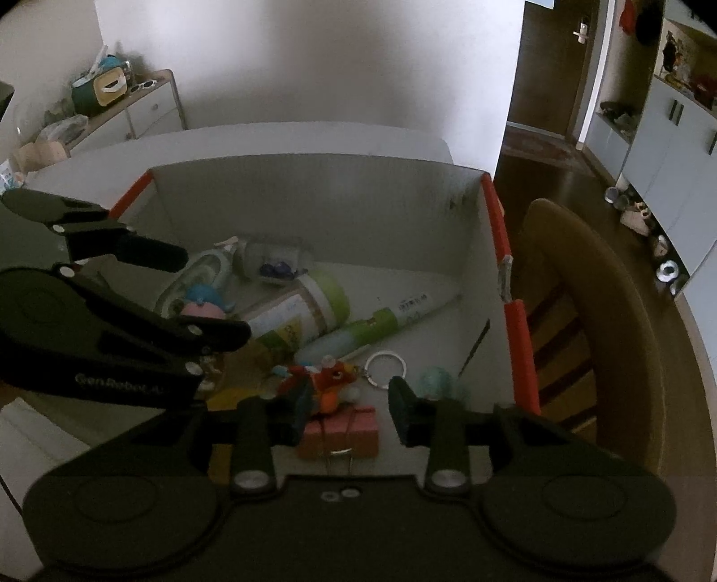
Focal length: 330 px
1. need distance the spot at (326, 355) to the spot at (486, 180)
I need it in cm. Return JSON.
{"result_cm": 15.5}
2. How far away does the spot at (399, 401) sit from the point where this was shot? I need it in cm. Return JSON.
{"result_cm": 11.4}
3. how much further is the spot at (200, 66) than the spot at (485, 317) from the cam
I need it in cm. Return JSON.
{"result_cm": 71.7}
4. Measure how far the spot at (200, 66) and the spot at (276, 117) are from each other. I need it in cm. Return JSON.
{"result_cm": 37.6}
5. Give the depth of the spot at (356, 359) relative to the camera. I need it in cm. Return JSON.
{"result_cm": 22.3}
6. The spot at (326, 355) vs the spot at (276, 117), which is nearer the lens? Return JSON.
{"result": "spot at (326, 355)"}
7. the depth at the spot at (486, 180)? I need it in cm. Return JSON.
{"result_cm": 19.1}
